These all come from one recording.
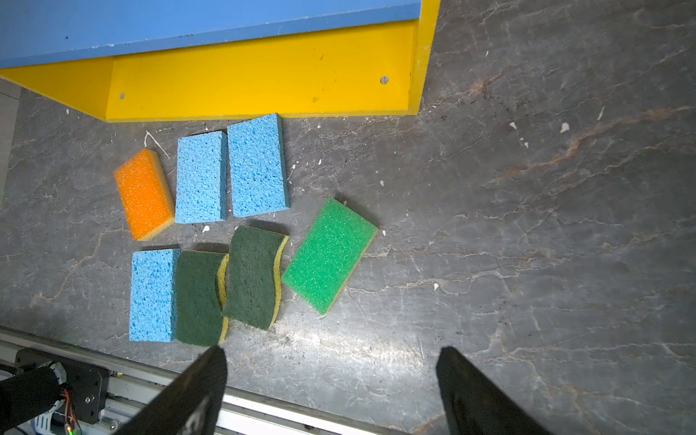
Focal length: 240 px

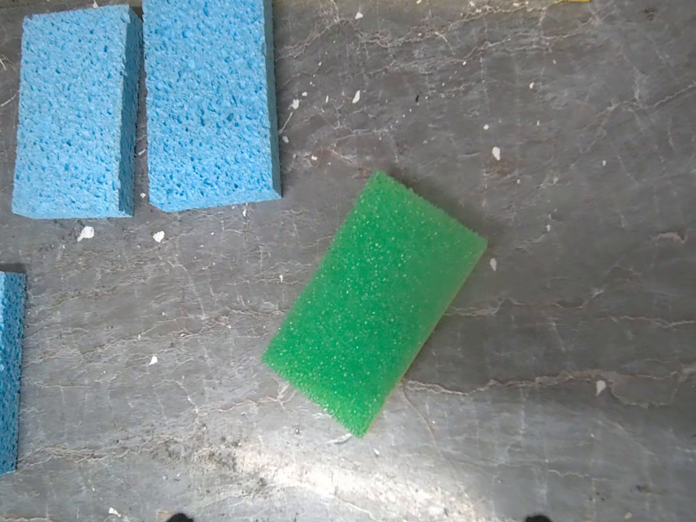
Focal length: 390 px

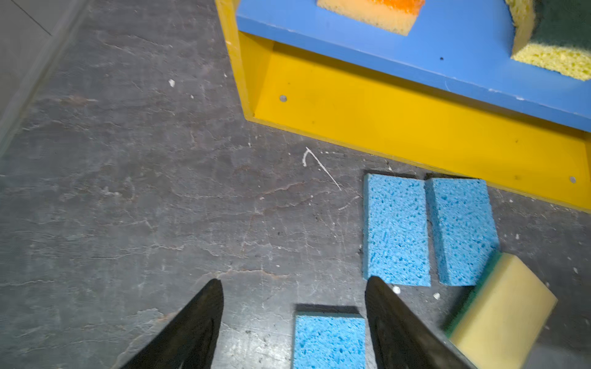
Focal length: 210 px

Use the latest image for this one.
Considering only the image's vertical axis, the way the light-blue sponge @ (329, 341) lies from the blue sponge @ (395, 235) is down.
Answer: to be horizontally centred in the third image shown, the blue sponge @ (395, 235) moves left.
